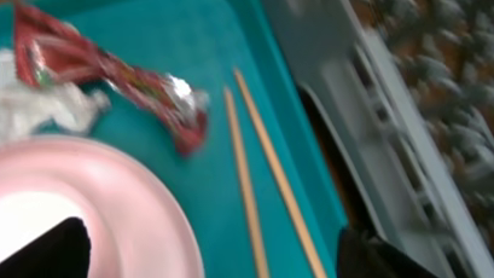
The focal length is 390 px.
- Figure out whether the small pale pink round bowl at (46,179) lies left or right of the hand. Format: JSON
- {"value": "left"}
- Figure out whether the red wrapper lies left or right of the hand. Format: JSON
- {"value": "left"}
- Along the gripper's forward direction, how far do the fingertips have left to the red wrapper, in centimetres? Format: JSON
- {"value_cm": 15.8}
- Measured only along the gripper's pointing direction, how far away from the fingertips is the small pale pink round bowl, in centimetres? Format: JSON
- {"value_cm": 12.3}
